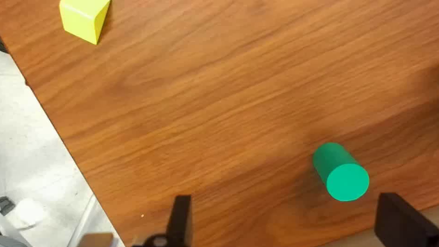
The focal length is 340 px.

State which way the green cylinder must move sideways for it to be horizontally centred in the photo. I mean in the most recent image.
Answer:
left
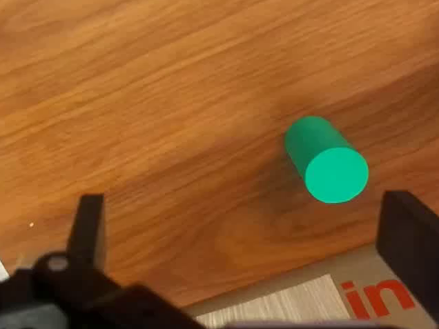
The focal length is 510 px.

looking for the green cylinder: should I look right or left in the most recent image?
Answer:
right
